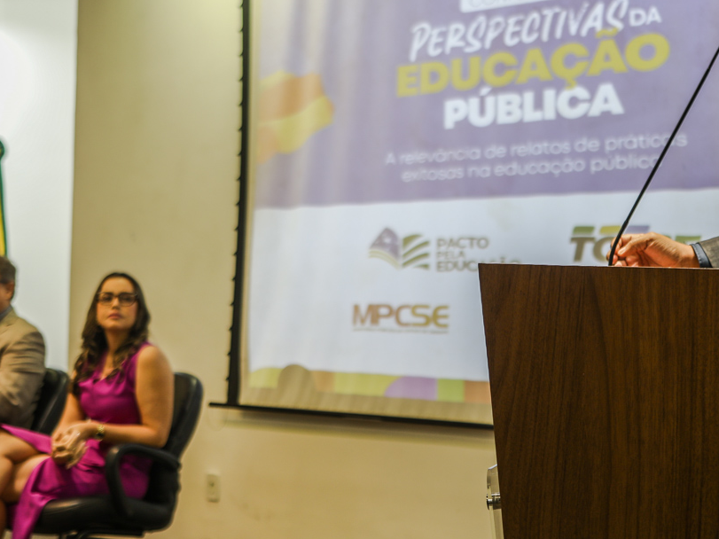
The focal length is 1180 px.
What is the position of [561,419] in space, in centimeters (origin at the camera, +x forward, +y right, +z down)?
(139, 24, 18)

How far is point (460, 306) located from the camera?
4.23 metres

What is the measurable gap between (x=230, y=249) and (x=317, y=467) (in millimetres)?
1006

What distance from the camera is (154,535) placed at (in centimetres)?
519

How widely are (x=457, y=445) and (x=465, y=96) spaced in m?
1.26

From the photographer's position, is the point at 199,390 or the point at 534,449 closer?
the point at 534,449

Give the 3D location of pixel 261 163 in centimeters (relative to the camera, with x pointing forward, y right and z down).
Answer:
(485, -41, -44)

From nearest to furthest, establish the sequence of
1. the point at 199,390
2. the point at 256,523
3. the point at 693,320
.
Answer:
1. the point at 693,320
2. the point at 199,390
3. the point at 256,523

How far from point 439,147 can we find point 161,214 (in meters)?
1.53

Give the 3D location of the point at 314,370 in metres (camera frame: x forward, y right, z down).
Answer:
(4.63, -0.18, 0.39)

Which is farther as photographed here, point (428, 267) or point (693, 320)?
point (428, 267)

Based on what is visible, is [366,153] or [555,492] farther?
[366,153]

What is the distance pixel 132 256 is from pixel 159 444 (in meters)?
1.68

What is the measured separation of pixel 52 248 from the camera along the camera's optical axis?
7840 mm

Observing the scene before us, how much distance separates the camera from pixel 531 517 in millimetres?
1411

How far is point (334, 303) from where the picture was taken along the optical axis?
458cm

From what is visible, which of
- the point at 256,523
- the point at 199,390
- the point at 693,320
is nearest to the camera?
the point at 693,320

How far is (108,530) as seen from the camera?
3732 mm

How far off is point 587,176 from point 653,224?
0.94 ft

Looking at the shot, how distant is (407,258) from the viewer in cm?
439

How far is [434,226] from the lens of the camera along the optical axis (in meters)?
4.32

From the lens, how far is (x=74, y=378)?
4102 millimetres

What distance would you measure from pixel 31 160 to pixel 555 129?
4.76m
